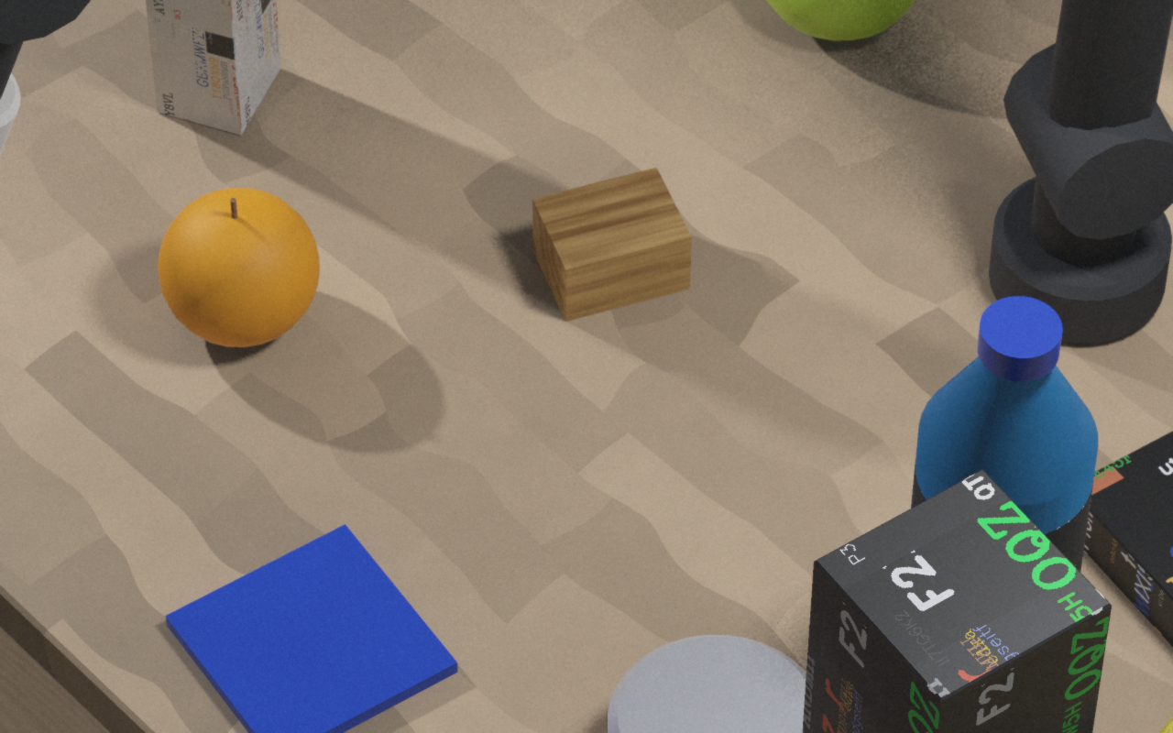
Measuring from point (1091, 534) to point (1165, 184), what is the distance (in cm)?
14.8

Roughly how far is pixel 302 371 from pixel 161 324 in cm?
6.6

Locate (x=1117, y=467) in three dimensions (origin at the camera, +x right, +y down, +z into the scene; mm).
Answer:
(215, 41, 1773)

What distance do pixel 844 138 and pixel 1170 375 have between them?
0.190 meters

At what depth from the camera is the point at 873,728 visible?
4.953 ft

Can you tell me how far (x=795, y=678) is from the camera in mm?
1693

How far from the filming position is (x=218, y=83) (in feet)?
6.266

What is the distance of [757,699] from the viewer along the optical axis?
1687 millimetres

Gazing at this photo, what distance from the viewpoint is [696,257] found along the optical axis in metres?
1.884

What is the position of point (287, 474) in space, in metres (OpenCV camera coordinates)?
(-0.123, 0.044, 1.805)

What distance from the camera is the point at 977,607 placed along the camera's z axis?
4.846 ft

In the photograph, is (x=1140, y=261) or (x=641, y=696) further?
(x=1140, y=261)

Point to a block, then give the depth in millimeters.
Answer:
[611,244], 1844 millimeters

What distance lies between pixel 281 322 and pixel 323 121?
146mm

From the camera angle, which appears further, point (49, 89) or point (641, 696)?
point (49, 89)

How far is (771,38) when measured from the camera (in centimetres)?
197.1

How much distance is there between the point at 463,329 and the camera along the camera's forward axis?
1857 millimetres

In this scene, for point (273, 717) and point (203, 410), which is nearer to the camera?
point (273, 717)
